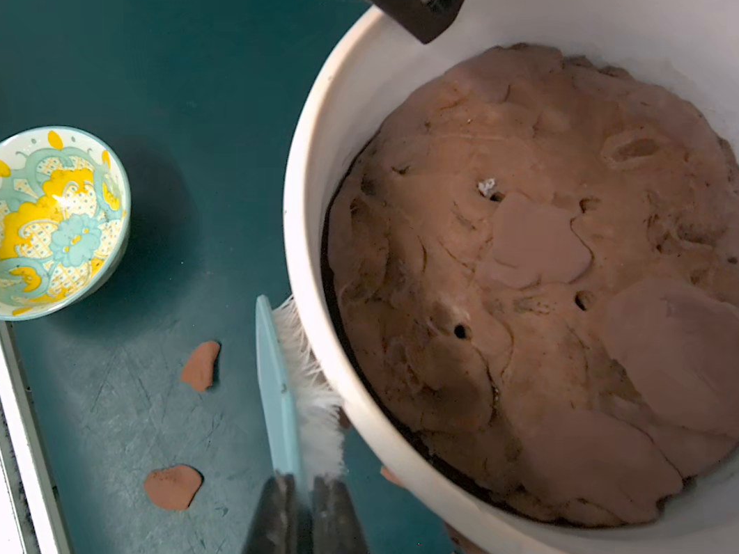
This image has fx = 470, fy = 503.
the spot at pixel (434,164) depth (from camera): 21.6cm
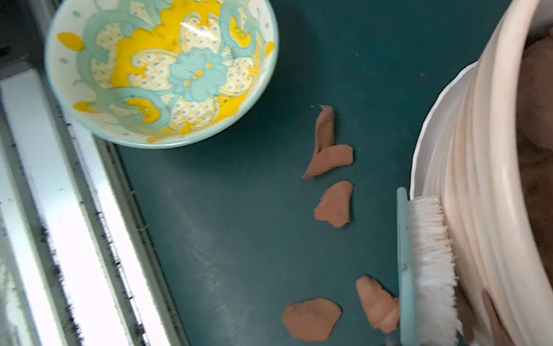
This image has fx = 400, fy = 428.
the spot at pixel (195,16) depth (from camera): 31.6cm
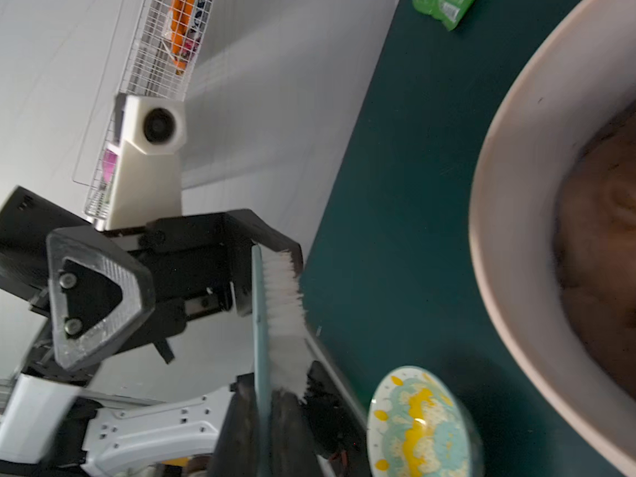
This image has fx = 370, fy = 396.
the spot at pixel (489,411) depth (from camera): 37.5cm
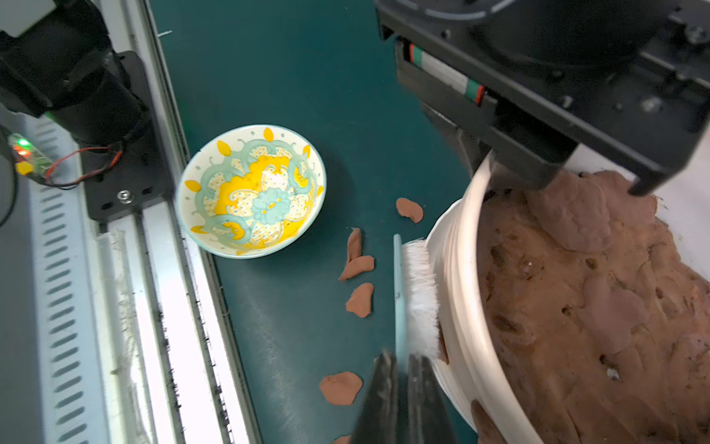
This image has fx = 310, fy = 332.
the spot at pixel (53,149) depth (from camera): 37.8cm
